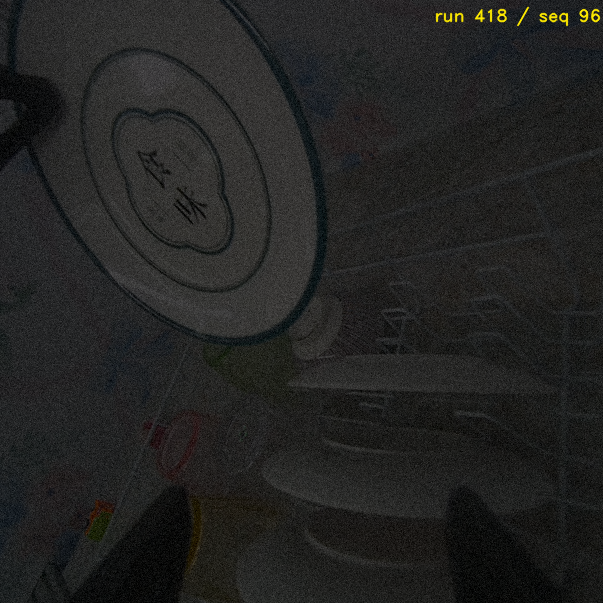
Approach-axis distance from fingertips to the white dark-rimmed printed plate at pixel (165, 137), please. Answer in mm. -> 132
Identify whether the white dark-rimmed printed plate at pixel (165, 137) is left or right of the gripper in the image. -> left
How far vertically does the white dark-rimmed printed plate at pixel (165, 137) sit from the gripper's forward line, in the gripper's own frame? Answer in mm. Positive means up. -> 53
